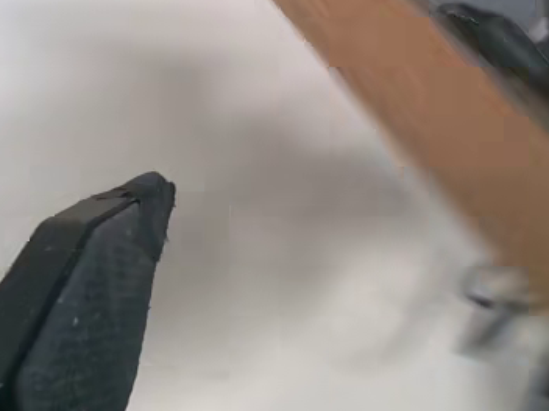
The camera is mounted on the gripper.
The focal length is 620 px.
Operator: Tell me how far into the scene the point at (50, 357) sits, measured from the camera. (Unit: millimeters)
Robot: 65 mm
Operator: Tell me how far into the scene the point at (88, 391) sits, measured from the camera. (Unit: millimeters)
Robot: 73 mm
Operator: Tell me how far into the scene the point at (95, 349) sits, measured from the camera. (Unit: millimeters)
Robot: 75 mm
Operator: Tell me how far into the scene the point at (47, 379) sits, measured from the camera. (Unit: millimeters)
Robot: 65 mm
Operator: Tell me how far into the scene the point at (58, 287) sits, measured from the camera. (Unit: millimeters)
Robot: 68 mm
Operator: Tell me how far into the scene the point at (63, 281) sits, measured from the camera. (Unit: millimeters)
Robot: 69 mm
